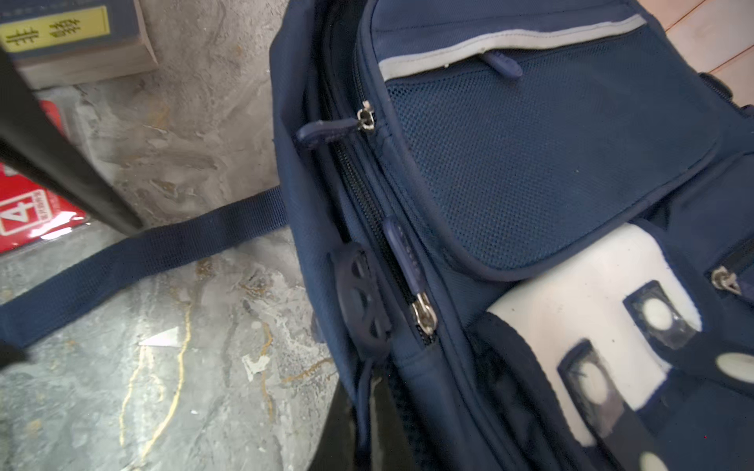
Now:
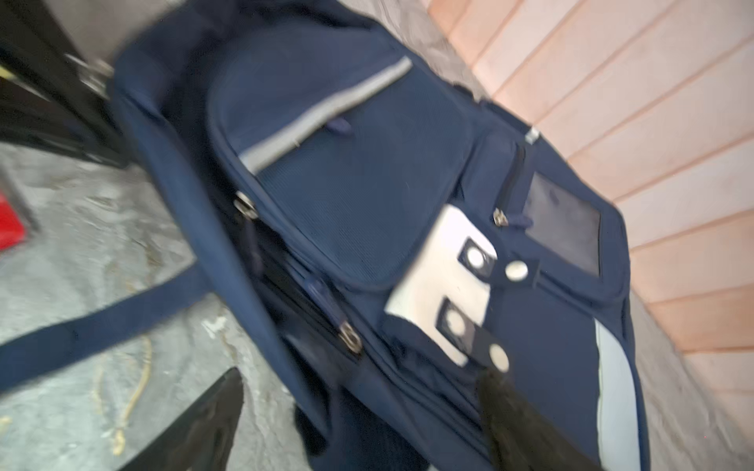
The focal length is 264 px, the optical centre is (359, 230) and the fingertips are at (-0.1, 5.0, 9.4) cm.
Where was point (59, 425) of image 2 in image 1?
[82, 446]
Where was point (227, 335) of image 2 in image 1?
[267, 382]
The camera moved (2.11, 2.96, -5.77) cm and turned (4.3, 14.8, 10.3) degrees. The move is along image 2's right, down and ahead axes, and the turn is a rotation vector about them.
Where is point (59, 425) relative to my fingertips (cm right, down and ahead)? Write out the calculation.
Match in image 1: (82, 446)
Lens distortion: small
Without the rotation = (82, 446) rotated by (-4.3, -14.8, -10.3) degrees = (-85, 667)
Shift in y = 667 - 425 = 242 px
Pixels from centre = 667 - 230 = 437 px
Depth = (focal length * move down - pixels from centre * move ahead) / shift = (264 * 2.96 - 437 * (-5.77)) / 242 = (781.44 - (-2521.49)) / 242 = 3302.93 / 242 = 13.6 cm
Right of the camera ~ -15.5 cm
Down from the camera ~ 9.5 cm
Offset = (right, down, depth) - fingertips = (-15.5, 9.5, 13.6) - (-0.1, 5.0, 9.4) = (-15.4, 4.5, 4.2) cm
Would closing now pinch that exact spot? no
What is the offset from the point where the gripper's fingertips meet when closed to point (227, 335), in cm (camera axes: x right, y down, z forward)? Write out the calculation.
Match in image 1: (267, 382)
Lens distortion: small
Without the rotation = (267, 382) rotated by (-4.3, -14.8, -10.3) degrees = (212, 455)
Shift in y = 455 - 335 = 120 px
Pixels from centre = 455 - 230 = 225 px
Depth = (focal length * move down - pixels from centre * move ahead) / shift = (264 * 2.96 - 225 * (-5.77)) / 120 = (781.44 - (-1298.25)) / 120 = 2079.69 / 120 = 17.3 cm
Right of the camera ~ -8.6 cm
Down from the camera ~ 6.5 cm
Offset = (right, down, depth) - fingertips = (-8.6, 6.5, 17.3) - (-0.1, 5.0, 9.4) = (-8.5, 1.5, 7.9) cm
Would closing now pinch that exact spot? no
